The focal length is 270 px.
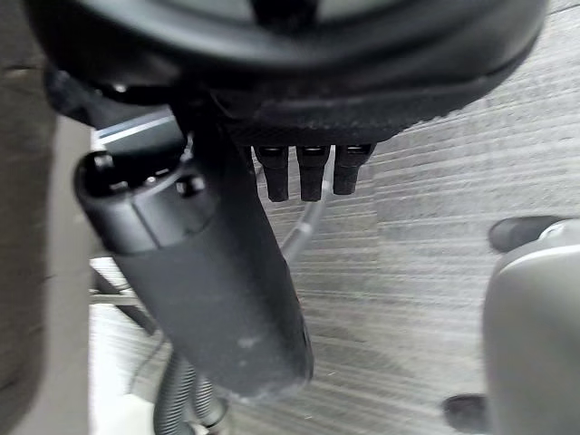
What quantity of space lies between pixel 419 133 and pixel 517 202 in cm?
23.3

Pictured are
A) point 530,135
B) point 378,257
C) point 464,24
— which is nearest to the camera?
point 464,24

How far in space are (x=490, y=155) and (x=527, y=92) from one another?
0.417ft

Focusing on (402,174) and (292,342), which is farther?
(402,174)

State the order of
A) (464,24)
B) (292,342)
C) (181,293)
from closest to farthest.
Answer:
(464,24) → (181,293) → (292,342)

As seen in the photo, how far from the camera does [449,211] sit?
57.3cm

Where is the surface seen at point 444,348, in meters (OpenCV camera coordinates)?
(0.316, 0.269, 0.573)

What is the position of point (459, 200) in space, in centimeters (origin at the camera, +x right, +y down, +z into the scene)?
(33.9, -4.0, 56.2)

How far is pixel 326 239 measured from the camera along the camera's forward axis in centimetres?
72.9

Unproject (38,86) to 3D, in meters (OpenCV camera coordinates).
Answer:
(-0.135, -0.071, 0.142)

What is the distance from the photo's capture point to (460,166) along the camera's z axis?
563 mm

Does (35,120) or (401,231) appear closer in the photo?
(35,120)

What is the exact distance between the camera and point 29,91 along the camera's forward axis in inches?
5.43

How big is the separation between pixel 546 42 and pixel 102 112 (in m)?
0.739

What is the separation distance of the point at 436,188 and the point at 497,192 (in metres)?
0.106

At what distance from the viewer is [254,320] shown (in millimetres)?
70

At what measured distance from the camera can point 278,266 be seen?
7.6 centimetres

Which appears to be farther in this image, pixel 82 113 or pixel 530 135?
pixel 530 135

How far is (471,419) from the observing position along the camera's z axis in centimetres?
53.4

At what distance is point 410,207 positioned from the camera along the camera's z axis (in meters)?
0.614

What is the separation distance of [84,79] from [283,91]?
3.4cm

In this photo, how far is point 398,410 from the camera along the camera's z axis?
24.47 inches

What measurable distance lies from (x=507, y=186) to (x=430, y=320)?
31.0 centimetres
